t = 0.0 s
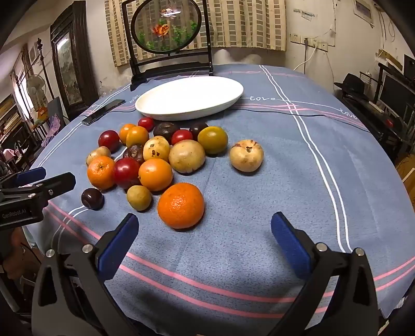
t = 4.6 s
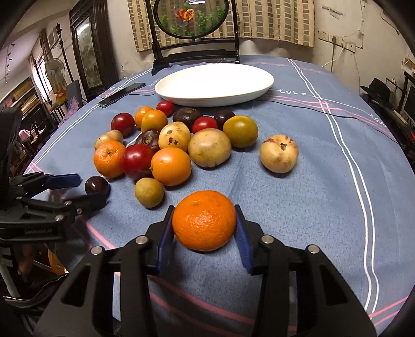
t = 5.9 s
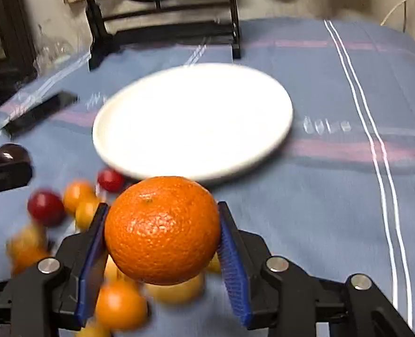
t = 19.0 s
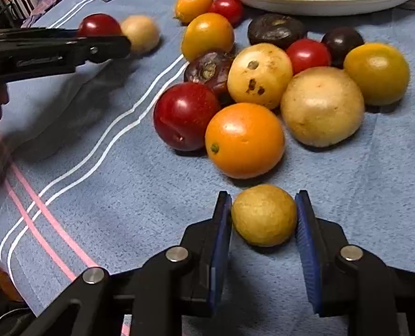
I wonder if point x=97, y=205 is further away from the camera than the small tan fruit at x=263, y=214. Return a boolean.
true
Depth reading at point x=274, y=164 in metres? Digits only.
0.134
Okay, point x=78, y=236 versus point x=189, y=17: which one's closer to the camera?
point x=78, y=236
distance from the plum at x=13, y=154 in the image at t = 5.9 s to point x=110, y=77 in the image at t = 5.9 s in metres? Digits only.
0.413
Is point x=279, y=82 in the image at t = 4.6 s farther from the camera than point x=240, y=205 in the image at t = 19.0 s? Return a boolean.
true
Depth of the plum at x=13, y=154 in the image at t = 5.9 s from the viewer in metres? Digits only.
0.170
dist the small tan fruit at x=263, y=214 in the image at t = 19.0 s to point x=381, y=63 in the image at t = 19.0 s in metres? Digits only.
0.104
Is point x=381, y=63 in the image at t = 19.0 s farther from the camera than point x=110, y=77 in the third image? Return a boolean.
false
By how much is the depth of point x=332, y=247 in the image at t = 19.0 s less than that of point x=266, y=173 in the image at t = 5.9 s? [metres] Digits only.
0.222
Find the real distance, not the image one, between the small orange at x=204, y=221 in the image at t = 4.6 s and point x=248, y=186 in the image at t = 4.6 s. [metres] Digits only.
0.070
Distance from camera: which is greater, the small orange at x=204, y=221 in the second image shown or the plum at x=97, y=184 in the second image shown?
plum
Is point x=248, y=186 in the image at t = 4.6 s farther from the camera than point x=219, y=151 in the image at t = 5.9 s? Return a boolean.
false
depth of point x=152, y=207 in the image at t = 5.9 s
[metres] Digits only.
0.096
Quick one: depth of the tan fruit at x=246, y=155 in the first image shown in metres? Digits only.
0.174
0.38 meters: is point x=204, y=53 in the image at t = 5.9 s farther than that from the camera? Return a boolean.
true
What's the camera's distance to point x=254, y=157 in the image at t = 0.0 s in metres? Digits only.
0.173
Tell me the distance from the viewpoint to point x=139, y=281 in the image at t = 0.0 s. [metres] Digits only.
0.101
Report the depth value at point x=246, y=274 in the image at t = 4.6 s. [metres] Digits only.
0.090
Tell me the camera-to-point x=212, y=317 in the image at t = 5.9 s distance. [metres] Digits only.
0.197
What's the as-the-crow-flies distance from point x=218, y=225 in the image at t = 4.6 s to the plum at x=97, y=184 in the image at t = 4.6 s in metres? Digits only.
0.139
